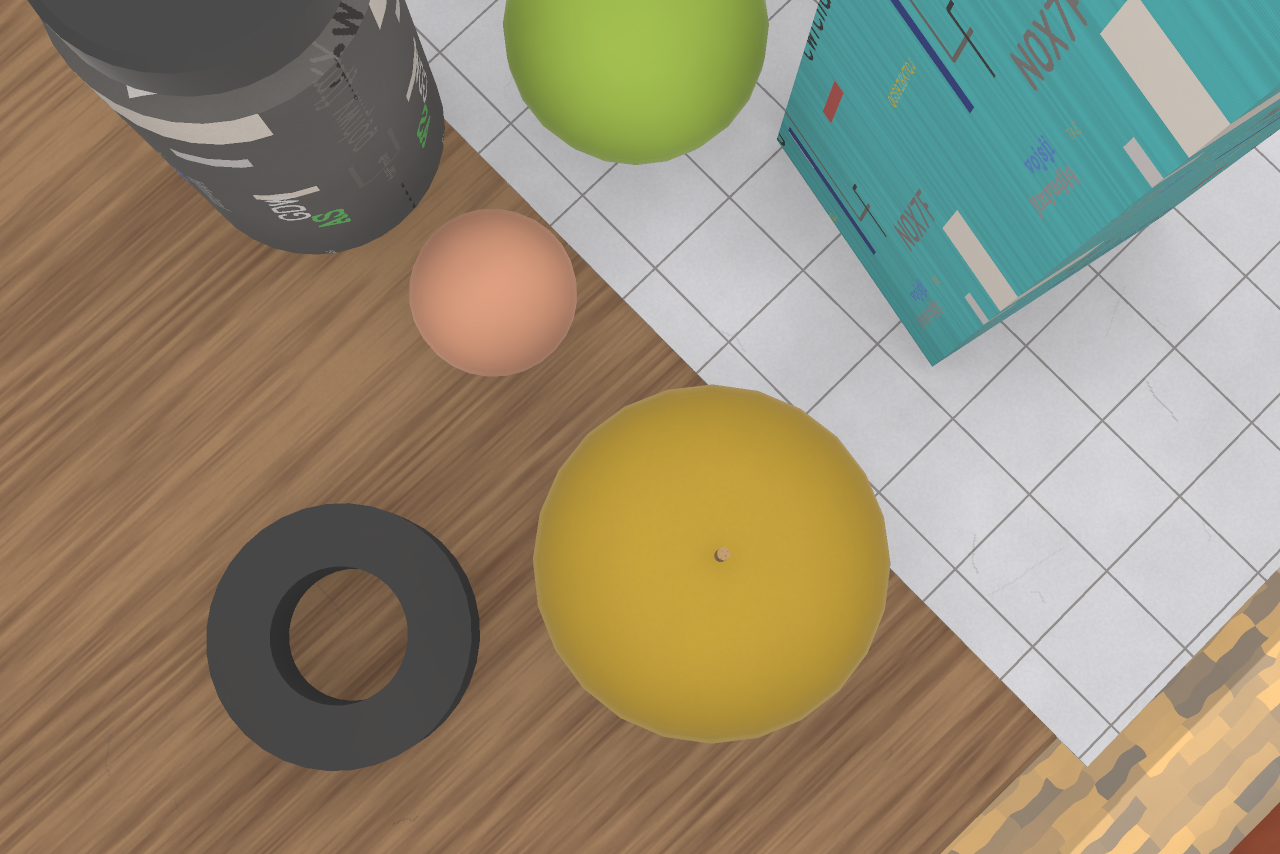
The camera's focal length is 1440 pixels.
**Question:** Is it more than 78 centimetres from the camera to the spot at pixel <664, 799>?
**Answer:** Nope.

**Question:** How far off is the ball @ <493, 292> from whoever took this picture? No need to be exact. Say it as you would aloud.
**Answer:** Thirty-two centimetres.

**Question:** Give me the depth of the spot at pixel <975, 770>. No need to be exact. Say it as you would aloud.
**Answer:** Thirty-five centimetres.

